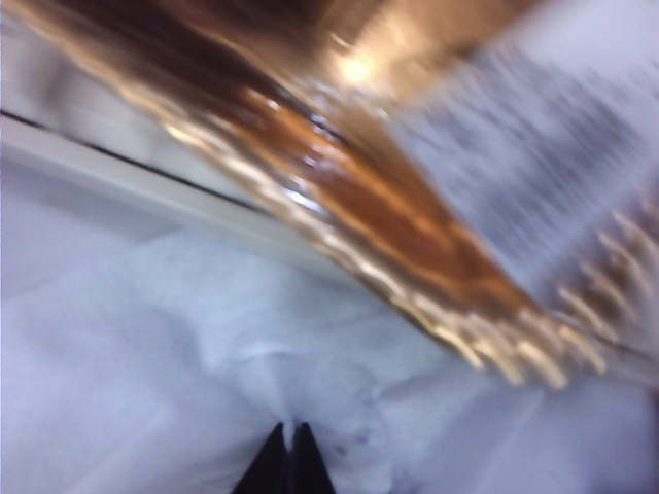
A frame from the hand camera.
distance point x=362, y=374 and point x=134, y=279
(Unit: metres) No need to be exact. -> 0.06
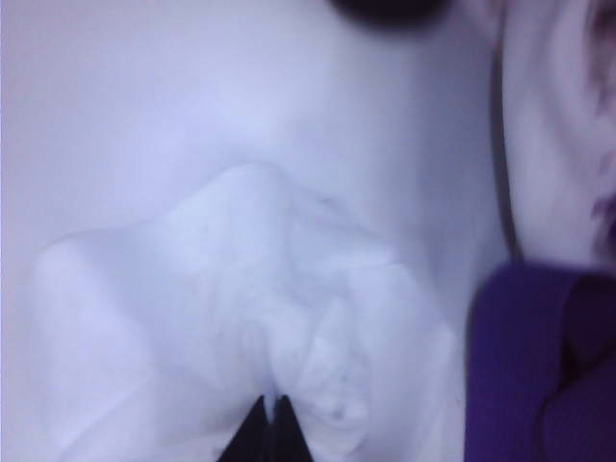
distance point x=93, y=70 and point x=152, y=302
(Unit: metres) No need to be exact. -> 0.11
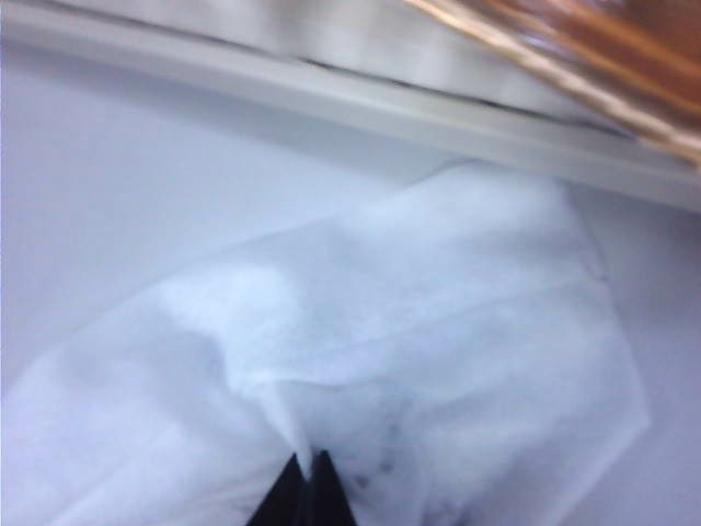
distance point x=553, y=421 and point x=582, y=391
(Unit: metres) No need to be exact. -> 0.01
